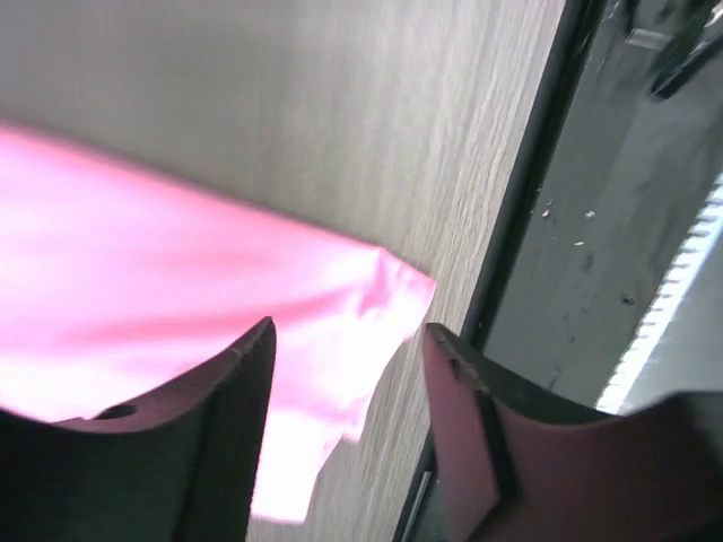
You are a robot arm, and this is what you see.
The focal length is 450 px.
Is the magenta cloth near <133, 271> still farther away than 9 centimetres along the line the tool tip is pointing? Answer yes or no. no
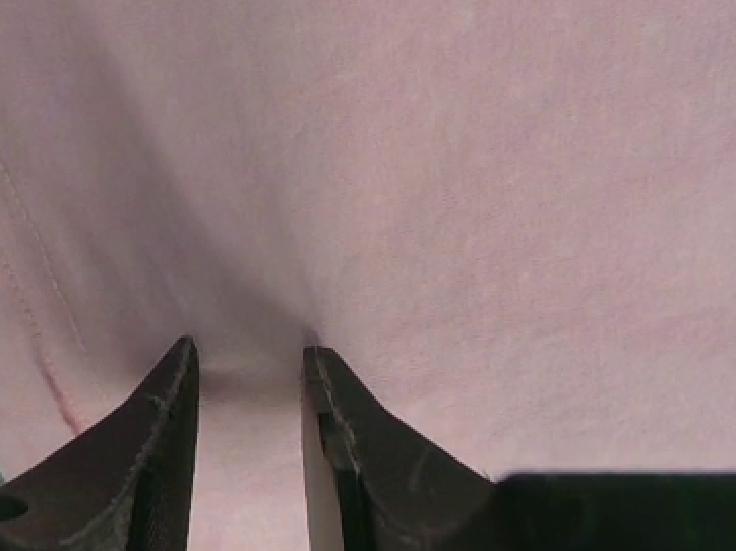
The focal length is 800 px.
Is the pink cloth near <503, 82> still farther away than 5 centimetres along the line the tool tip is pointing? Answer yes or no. no
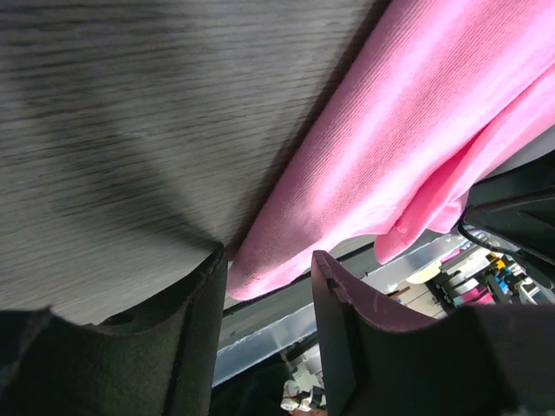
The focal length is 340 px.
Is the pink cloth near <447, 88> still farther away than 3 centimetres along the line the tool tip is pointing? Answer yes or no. no
